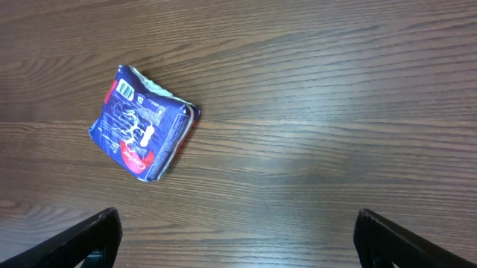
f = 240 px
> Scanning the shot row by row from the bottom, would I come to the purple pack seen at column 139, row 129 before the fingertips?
no
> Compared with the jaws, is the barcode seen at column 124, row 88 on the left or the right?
left
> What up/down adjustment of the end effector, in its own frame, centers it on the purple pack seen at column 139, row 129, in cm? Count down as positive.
6.3
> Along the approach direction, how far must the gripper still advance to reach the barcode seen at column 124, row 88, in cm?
26.0
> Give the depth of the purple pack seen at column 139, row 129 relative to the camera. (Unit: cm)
33.3
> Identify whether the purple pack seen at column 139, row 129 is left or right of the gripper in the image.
left
